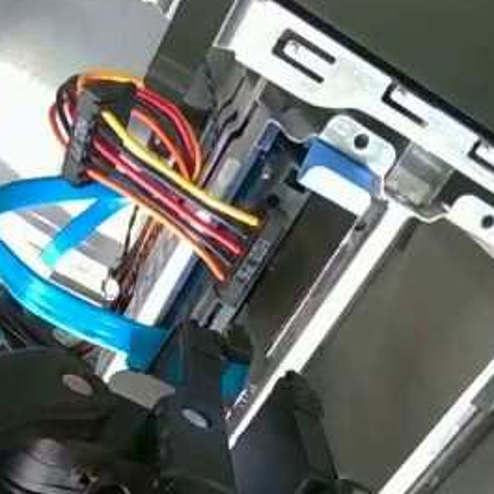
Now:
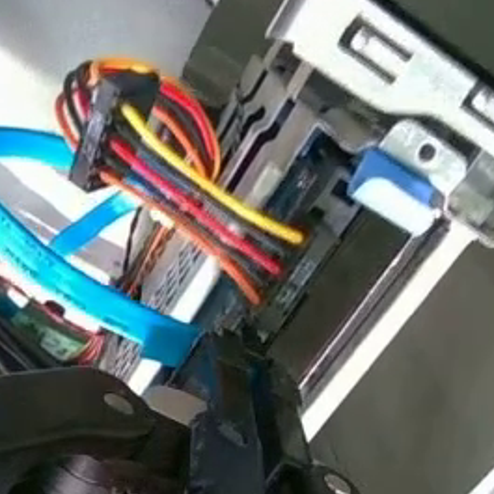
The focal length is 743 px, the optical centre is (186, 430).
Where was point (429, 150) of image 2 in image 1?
[363, 139]
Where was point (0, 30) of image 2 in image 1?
[9, 49]
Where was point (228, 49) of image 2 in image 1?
[181, 59]
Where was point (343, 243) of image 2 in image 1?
[297, 224]
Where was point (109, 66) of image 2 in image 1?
[93, 77]
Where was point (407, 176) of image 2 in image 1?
[348, 162]
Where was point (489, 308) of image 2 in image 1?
[454, 287]
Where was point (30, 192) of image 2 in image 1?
hidden
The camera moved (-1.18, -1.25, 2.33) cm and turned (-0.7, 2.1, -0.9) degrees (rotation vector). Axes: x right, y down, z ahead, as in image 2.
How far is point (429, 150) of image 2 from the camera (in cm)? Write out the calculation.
Same point in image 1: (363, 139)
Lens distortion: small
Corrected for the turn = (363, 139) rotated by (0.7, -2.1, 0.9) degrees = (340, 133)
Parallax in x = 340 - 429 = -89 px
Pixels from centre = 340 - 186 = 154 px
Depth = (focal length × move right - pixels from centre × move ahead) / parallax = (743 × (-1.18) - 154 × 2.33) / (-89) = (-876.74 - 358.82) / (-89) = -1235.56 / (-89) = 13.9 cm
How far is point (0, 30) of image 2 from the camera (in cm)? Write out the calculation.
Same point in image 1: (9, 49)
Lens distortion: too large to triangulate
Depth ≈ 26.6 cm
